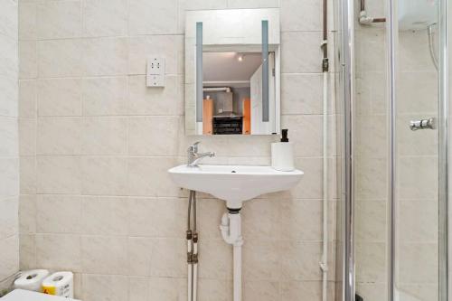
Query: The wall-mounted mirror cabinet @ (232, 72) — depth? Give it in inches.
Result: About 50.2 inches.
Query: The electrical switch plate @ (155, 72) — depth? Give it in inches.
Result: About 51.6 inches.
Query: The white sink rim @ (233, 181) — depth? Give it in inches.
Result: About 41.7 inches.
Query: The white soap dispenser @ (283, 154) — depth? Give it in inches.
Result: About 45.9 inches.
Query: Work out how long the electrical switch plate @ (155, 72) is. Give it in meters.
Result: About 0.133 meters.
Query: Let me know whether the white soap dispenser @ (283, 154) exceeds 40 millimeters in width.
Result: Yep.
